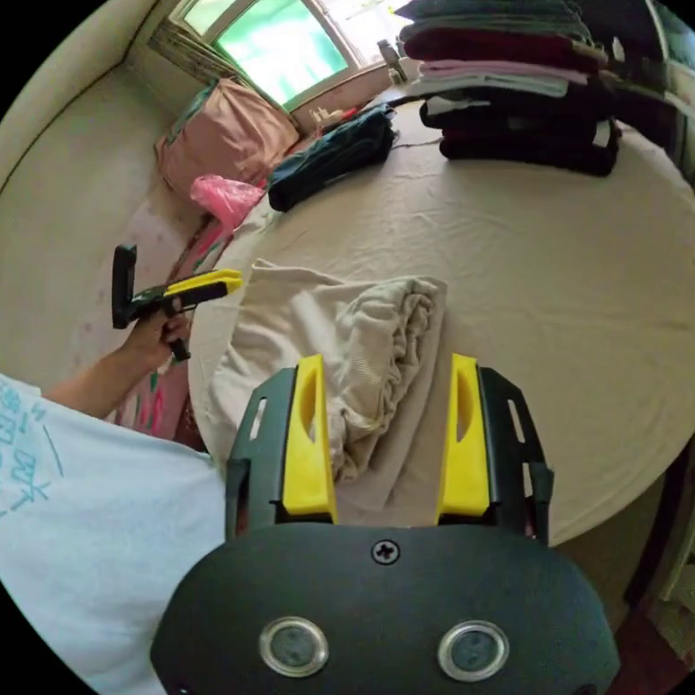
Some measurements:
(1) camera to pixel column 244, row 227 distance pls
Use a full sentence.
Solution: The depth at pixel column 244, row 227 is 891 mm.
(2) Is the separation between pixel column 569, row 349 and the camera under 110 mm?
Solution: no
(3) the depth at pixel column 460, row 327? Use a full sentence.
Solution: Judging by eye, pixel column 460, row 327 is 308 mm from the camera.
